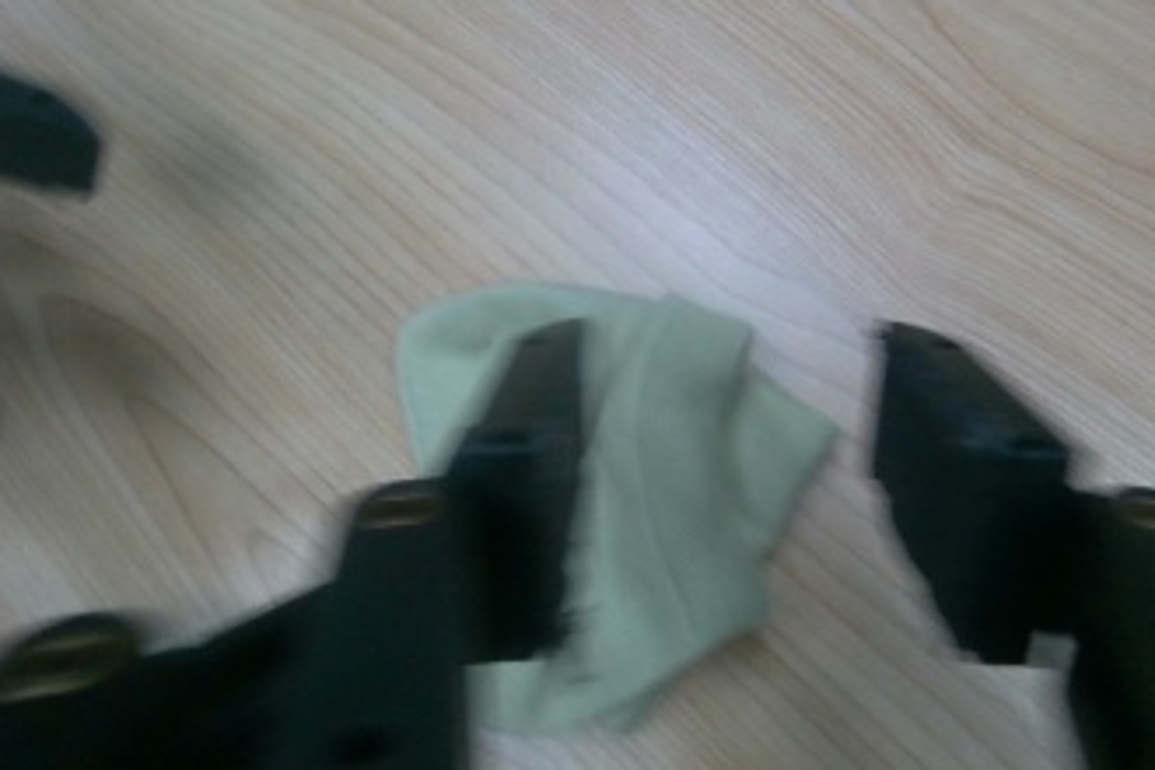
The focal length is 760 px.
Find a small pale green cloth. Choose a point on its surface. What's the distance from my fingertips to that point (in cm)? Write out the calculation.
Where the fingertips would meet: at (716, 393), depth: about 11.2 cm
Small pale green cloth: at (705, 446), depth: about 16.9 cm
Forward = object depth - fingertip depth = 16.9 - 11.2 = 5.7 cm
Right of the fingertips: about 0.2 cm
Down from the fingertips: about 1.5 cm
Straight-line distance = sqrt(forward^2 + right^2 + down^2) = sqrt(5.7^2 + 0.2^2 + 1.5^2) = 5.9 cm
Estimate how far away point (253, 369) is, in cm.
18.7
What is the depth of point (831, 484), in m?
0.172
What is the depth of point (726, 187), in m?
0.199
